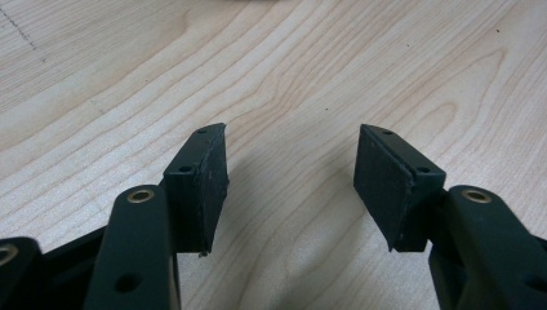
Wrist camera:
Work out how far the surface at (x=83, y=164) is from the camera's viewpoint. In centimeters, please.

11.2

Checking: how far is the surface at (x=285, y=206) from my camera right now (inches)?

4.1

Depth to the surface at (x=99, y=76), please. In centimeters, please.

13.1

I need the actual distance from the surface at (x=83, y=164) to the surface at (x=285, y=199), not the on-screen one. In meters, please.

0.082

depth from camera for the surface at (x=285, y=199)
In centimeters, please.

10.6

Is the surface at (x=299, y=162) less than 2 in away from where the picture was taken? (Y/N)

N

